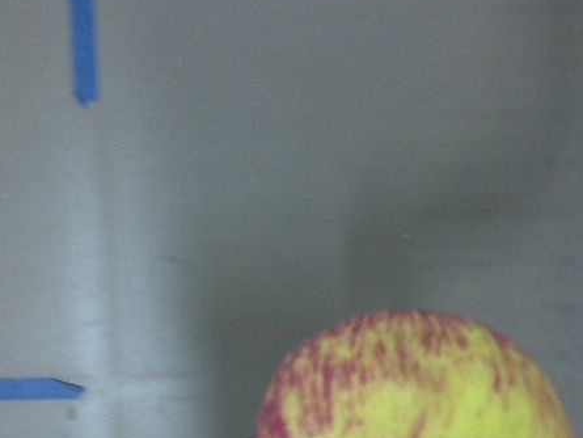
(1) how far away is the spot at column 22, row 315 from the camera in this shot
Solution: 8.5 inches or so.
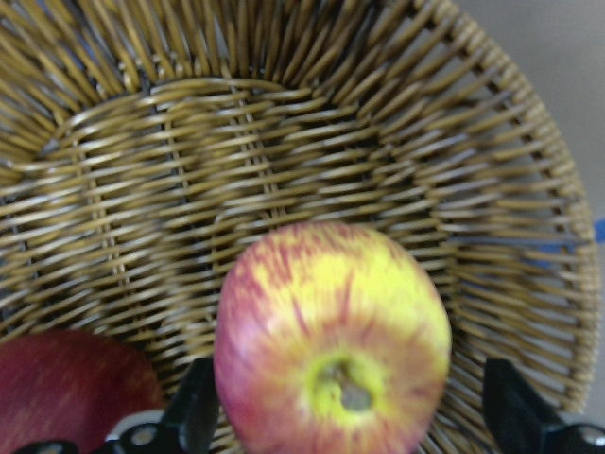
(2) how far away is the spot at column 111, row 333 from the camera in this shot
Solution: 6.6 inches or so.
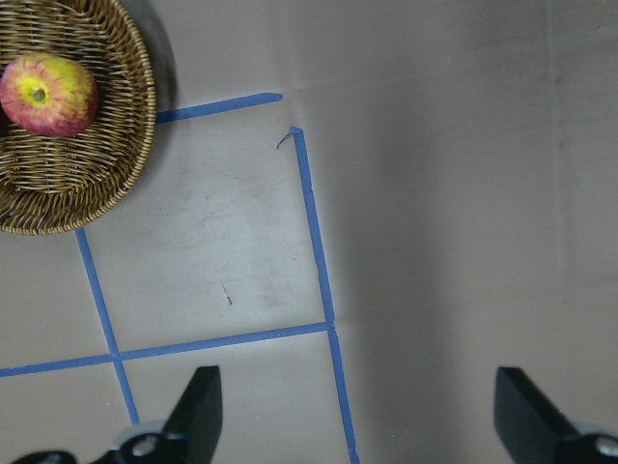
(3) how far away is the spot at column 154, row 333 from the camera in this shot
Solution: 18.9 inches or so.
